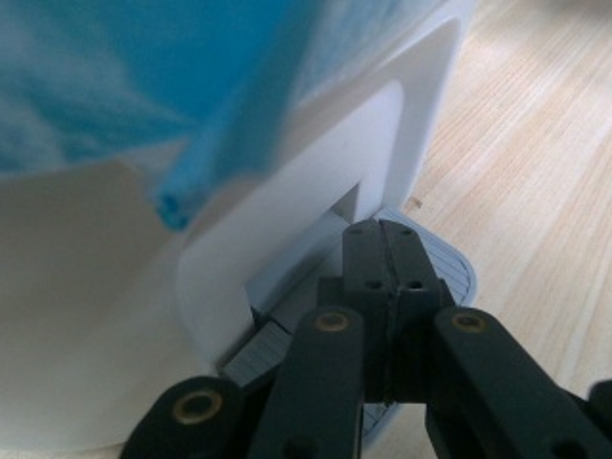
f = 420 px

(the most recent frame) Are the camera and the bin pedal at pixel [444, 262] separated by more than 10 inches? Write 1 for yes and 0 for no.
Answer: 0
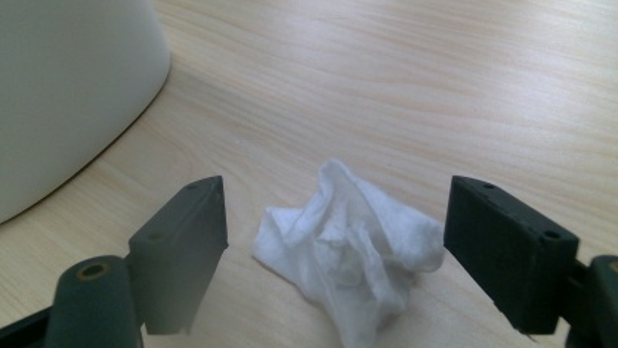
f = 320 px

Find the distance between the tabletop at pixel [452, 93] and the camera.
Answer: about 8 inches
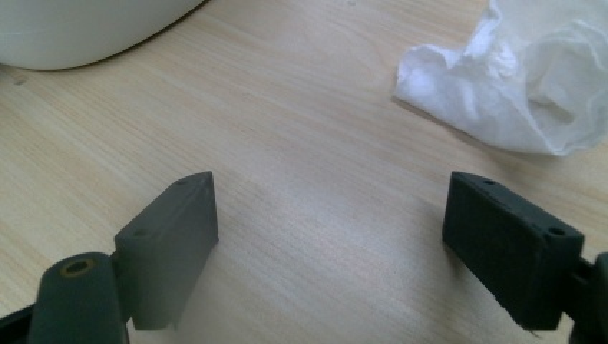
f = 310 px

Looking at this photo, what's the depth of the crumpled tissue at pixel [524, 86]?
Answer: about 4 inches
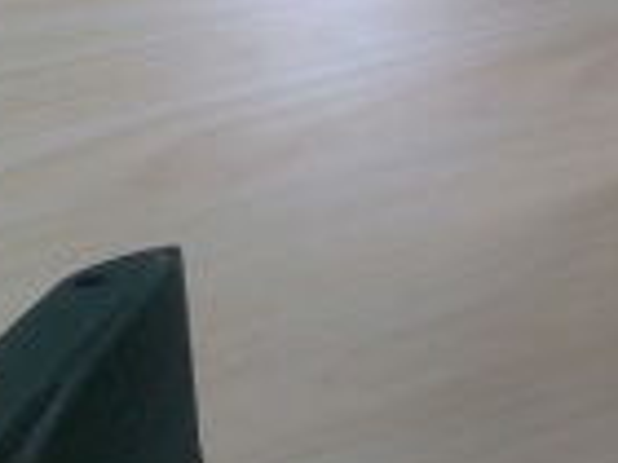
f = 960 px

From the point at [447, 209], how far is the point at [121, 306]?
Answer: about 6 inches
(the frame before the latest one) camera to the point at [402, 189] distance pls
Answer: about 4 inches
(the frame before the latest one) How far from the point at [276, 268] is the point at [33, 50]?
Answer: about 5 inches
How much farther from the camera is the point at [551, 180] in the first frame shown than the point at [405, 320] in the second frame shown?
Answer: 1 inch
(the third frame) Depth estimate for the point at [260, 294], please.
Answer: about 4 inches
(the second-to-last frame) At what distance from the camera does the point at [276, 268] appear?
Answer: about 4 inches
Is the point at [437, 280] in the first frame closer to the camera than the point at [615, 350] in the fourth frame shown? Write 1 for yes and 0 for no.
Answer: 1
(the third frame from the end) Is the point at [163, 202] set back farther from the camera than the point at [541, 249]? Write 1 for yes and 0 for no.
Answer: 1
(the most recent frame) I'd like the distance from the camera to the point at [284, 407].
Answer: about 7 inches
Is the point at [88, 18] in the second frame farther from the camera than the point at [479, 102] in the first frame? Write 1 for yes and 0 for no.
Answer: 0
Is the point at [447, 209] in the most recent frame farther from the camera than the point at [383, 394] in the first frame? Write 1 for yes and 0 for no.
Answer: 1
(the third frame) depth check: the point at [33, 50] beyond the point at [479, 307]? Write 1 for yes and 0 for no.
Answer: 1
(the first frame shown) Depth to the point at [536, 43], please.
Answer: about 9 inches
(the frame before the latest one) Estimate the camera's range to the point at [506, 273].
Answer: about 3 inches
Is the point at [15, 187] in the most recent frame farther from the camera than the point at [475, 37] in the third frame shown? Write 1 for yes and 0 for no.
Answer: 1
